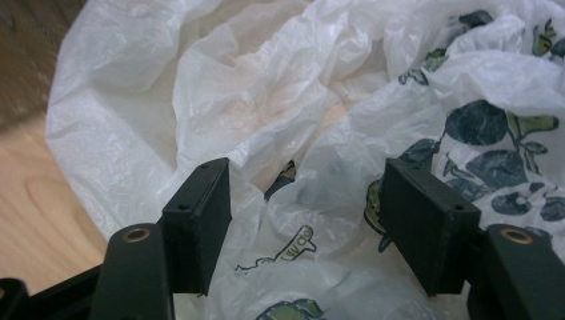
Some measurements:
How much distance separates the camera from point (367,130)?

I'd estimate 14.4 cm.

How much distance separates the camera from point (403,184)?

I'd estimate 9.1 cm.

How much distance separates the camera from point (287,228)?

I'd estimate 12.6 cm.

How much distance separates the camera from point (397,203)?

I'd estimate 9.5 cm.

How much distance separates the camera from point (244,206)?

I'd estimate 13.2 cm.

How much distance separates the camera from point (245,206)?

I'd estimate 13.2 cm.

